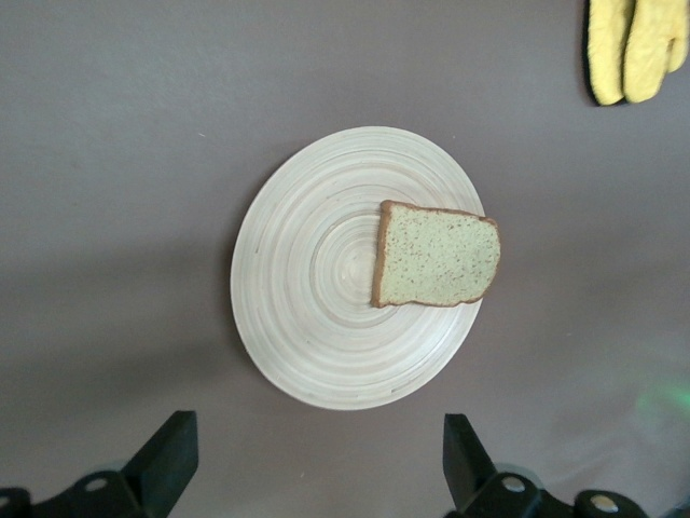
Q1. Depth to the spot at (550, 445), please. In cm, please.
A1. 68.1cm

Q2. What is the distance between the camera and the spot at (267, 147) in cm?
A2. 39.9cm

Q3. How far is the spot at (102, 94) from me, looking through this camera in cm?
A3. 33.3cm

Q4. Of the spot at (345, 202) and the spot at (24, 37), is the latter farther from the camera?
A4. no

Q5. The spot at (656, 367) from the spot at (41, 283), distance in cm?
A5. 95.5cm

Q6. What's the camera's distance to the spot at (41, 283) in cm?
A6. 33.9cm

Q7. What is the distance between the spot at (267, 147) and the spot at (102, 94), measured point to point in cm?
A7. 14.0cm

